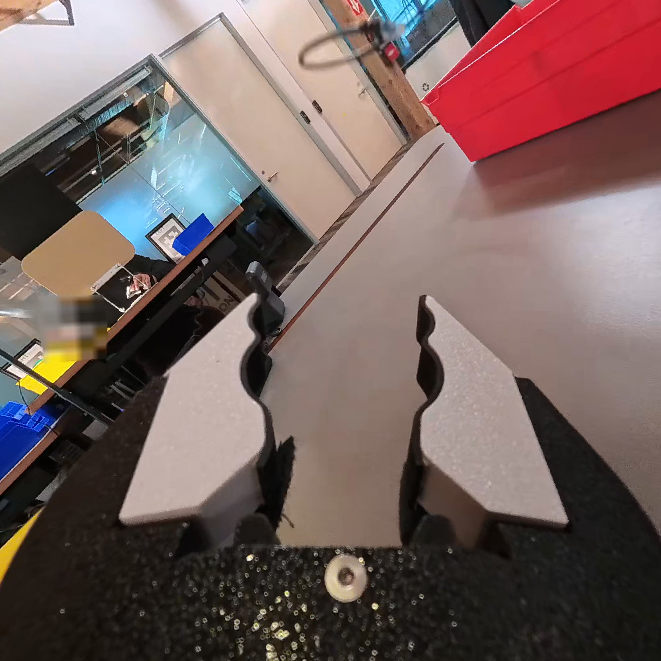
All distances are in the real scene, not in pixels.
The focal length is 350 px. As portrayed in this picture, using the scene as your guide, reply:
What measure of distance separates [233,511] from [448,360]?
6.4cm

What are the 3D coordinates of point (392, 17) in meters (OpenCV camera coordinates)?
(0.781, -3.850, 4.367)

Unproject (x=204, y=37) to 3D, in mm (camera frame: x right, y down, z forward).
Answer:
(-1307, -3067, 3783)

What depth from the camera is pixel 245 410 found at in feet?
0.267

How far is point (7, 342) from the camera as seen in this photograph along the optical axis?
3.082m

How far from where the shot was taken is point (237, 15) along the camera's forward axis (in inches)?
153.89

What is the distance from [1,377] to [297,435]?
4004mm

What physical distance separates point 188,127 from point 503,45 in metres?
4.250

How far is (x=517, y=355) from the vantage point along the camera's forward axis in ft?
0.641

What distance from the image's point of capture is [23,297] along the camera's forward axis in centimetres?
270.0

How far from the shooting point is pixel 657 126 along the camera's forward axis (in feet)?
0.824

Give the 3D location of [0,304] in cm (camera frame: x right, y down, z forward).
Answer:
(-234.6, -18.0, 261.2)

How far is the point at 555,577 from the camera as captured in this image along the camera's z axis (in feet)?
0.171

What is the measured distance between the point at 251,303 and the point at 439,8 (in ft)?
18.623

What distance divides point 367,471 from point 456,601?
0.566 ft

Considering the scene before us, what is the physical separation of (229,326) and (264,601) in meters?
0.077

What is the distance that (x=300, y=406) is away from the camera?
12.83 inches

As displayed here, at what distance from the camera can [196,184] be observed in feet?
12.560
